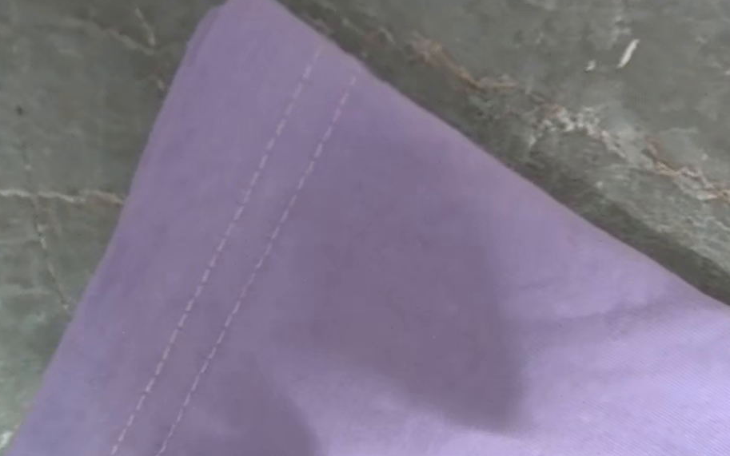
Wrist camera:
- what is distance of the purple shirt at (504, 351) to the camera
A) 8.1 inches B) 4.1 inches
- B) 4.1 inches
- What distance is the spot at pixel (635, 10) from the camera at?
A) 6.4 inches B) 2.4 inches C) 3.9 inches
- C) 3.9 inches
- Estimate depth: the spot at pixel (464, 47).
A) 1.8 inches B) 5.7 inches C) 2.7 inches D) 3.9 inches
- D) 3.9 inches
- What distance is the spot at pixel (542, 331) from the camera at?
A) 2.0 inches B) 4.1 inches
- B) 4.1 inches
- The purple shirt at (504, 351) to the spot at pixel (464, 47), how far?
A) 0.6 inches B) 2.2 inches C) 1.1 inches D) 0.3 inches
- B) 2.2 inches
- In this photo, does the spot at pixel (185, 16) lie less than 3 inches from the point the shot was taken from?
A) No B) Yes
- A) No
